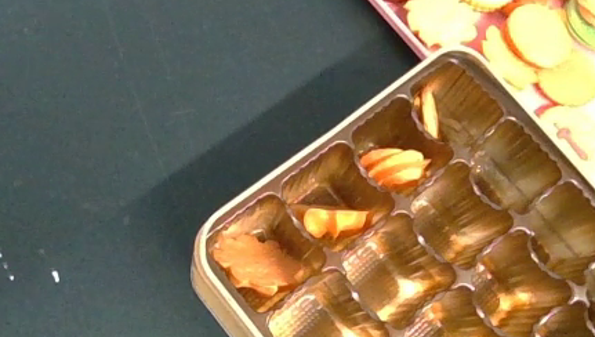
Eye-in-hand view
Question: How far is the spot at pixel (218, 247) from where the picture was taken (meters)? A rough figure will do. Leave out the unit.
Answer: 0.27

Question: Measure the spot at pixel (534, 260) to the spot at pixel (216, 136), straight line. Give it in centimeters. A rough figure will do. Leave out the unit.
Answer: 17

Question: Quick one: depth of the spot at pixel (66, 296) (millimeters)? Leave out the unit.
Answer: 285

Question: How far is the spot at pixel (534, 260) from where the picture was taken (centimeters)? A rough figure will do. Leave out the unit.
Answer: 30

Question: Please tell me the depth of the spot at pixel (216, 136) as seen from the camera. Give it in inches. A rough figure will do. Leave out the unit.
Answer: 13

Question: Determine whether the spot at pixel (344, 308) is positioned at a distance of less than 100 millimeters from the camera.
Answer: No

